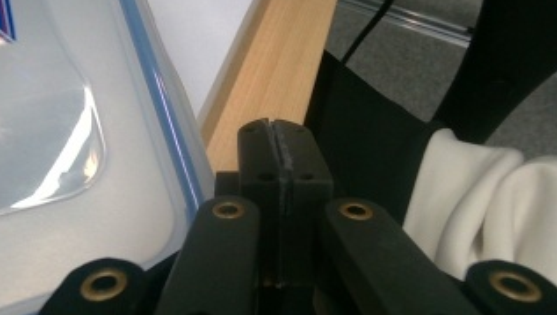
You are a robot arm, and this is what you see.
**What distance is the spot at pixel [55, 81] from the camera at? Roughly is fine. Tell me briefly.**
The z-distance from the camera to the spot at pixel [55, 81] is 17 centimetres.

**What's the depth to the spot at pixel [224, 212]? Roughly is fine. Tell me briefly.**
From where the picture was taken, the spot at pixel [224, 212] is about 8 centimetres away.

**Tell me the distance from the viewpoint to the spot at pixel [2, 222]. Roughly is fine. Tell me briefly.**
The depth of the spot at pixel [2, 222] is 13 centimetres.

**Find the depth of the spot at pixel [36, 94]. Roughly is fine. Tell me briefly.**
The spot at pixel [36, 94] sits 17 centimetres from the camera.

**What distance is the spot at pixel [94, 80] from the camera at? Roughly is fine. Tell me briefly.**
From the viewpoint of this photo, the spot at pixel [94, 80] is 18 centimetres away.

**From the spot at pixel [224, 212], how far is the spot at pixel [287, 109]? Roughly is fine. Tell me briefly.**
The spot at pixel [224, 212] and the spot at pixel [287, 109] are 14 centimetres apart.

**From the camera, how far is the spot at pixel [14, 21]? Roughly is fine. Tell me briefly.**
The camera is separated from the spot at pixel [14, 21] by 18 centimetres.

